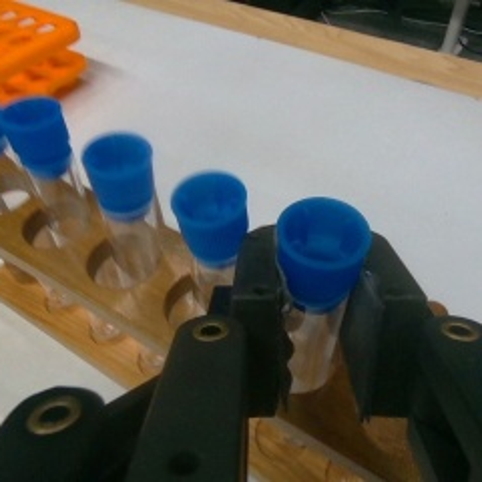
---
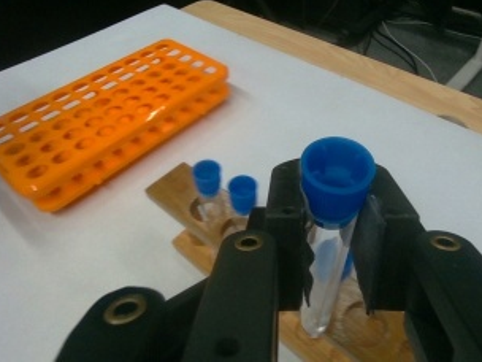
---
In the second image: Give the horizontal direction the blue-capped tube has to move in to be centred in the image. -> Left.
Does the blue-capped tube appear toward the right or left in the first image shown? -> Right.
